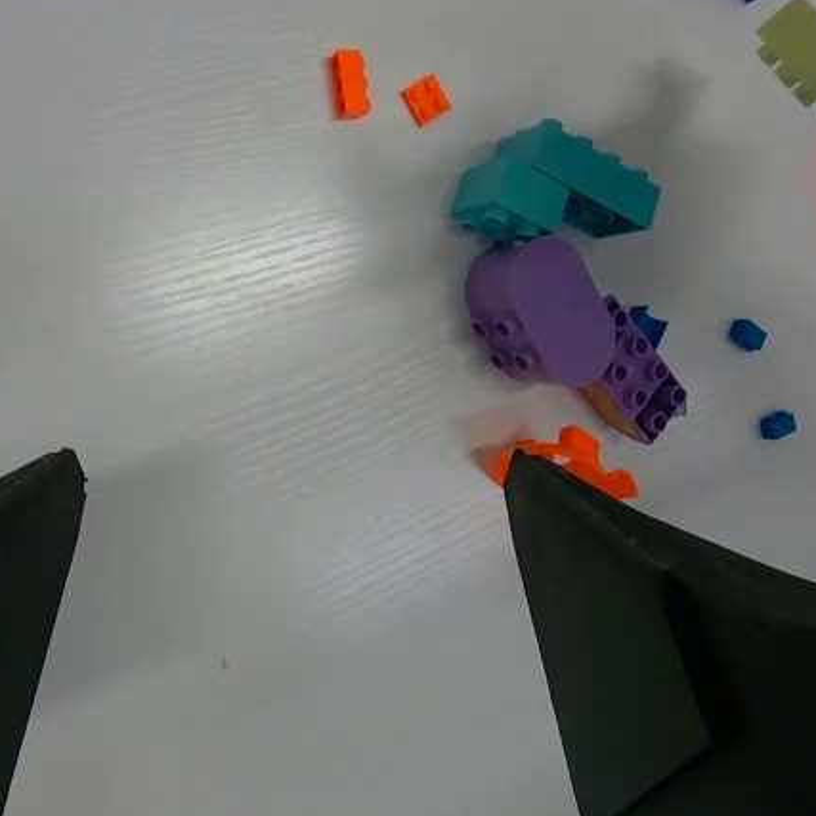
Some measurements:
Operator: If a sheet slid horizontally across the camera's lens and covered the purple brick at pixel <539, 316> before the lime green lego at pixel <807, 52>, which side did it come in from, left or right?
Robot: Left
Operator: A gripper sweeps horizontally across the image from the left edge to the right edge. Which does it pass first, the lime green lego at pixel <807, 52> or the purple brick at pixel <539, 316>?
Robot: The purple brick
